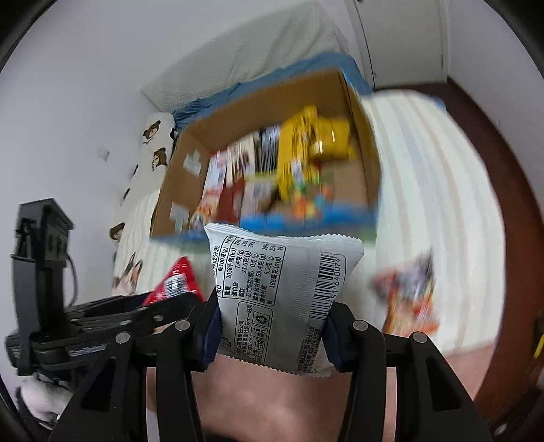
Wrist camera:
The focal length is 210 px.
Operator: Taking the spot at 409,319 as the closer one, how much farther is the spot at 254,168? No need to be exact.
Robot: 146 mm
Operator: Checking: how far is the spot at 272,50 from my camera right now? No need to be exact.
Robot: 1032 mm
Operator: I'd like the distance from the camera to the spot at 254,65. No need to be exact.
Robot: 1138 mm
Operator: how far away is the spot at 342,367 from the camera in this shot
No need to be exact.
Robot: 60 mm
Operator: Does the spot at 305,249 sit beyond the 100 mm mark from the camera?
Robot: No
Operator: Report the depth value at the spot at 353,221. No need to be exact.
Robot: 175 mm
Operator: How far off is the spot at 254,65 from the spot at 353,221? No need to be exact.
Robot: 1520 mm
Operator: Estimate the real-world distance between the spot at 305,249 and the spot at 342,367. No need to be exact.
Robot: 48 mm
